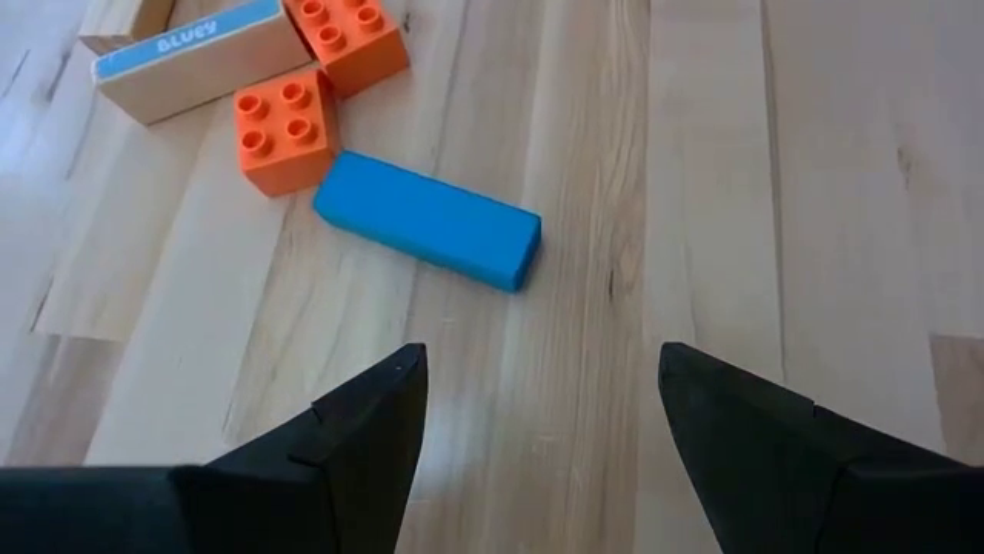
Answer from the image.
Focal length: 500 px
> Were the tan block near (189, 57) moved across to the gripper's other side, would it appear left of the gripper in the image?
No
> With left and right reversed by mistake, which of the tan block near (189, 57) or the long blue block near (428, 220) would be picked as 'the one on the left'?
The long blue block
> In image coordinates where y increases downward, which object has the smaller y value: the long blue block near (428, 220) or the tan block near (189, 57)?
The tan block
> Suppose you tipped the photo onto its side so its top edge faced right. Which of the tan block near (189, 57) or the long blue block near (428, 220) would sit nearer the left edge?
The long blue block
